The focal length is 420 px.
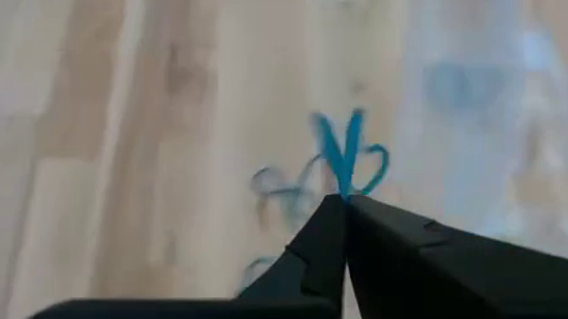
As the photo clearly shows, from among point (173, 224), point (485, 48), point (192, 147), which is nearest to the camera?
point (173, 224)

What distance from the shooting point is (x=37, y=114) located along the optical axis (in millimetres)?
332

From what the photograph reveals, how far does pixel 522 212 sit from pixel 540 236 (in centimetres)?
2.4

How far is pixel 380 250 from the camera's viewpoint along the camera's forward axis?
7.8cm

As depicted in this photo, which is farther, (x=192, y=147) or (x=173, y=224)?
(x=192, y=147)

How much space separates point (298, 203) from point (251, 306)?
299 mm

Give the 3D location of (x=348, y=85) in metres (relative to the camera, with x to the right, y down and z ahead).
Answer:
(0.059, -0.068, 0.374)

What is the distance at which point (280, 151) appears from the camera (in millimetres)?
346

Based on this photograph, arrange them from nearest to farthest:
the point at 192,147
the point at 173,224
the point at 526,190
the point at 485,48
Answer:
the point at 173,224
the point at 192,147
the point at 526,190
the point at 485,48

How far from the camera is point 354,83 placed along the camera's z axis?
14.79 inches

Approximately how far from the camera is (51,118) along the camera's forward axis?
0.33 metres

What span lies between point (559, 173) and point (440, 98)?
0.426 feet

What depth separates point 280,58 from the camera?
37.5 centimetres

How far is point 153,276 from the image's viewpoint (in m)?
0.30

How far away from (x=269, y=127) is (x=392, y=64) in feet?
0.45

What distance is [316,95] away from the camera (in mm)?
367

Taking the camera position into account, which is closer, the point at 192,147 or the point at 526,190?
the point at 192,147

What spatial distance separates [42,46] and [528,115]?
44.4 cm

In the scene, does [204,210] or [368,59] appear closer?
[204,210]

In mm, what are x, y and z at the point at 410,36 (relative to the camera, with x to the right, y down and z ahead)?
(126, -122, 401)

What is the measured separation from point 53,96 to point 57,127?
0.03m

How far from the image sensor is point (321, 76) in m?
0.37

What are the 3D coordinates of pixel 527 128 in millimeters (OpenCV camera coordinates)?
(233, -29, 383)
